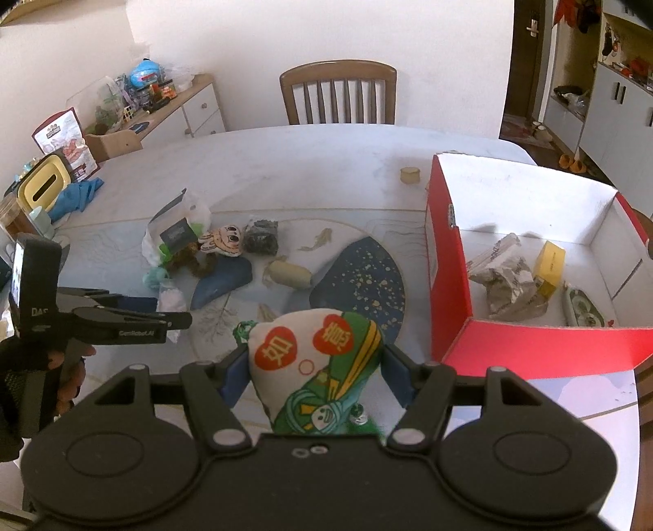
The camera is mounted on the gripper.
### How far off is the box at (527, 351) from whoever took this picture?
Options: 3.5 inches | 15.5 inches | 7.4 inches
7.4 inches

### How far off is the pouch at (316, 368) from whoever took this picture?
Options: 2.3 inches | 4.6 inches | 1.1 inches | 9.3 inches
4.6 inches

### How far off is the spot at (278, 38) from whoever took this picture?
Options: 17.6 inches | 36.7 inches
36.7 inches

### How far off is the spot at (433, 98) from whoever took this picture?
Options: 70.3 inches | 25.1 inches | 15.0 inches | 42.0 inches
42.0 inches

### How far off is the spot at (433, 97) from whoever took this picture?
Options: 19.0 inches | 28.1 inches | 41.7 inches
41.7 inches

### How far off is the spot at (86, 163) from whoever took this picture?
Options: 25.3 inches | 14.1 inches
25.3 inches

